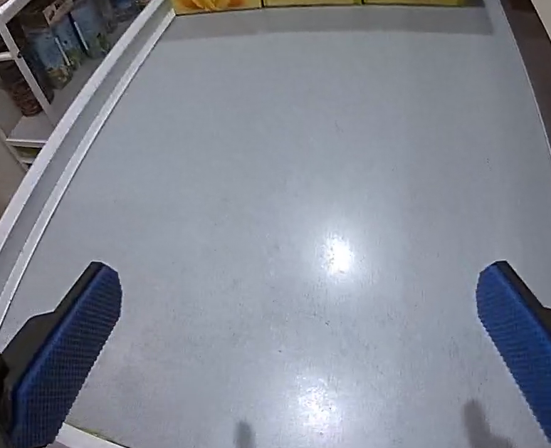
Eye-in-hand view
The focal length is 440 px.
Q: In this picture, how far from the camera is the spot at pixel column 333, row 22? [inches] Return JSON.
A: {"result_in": 14.6}
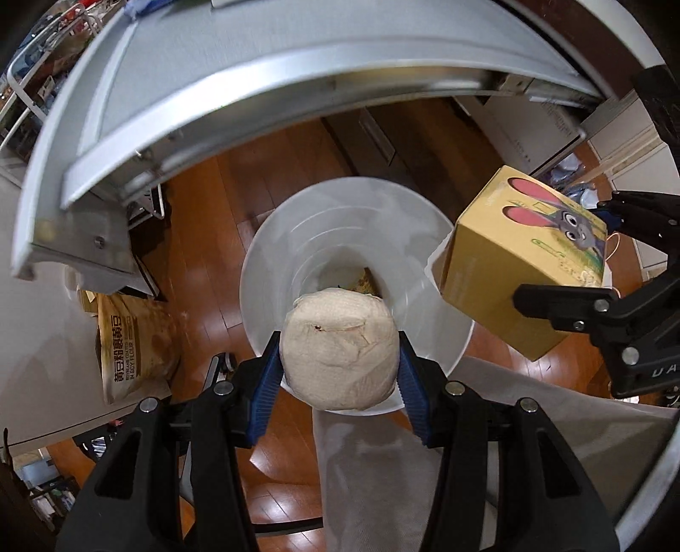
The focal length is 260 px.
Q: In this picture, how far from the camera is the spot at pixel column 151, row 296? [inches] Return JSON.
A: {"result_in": 24.4}
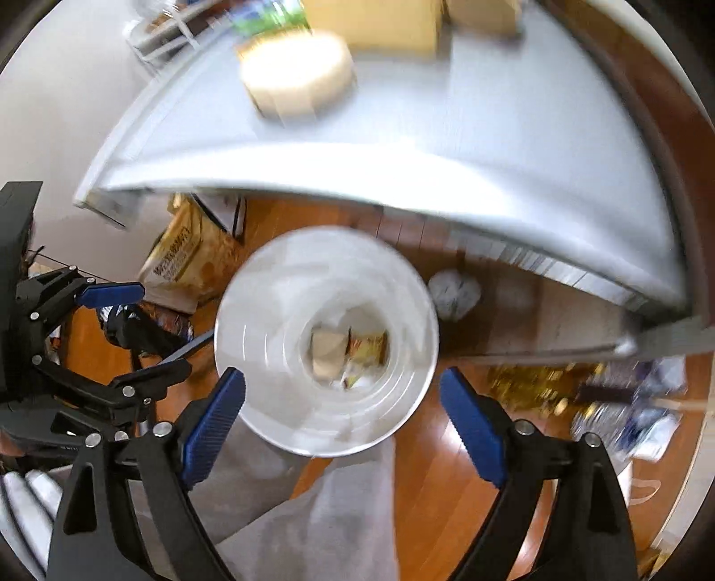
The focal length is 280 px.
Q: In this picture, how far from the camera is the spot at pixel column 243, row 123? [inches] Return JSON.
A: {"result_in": 4.6}
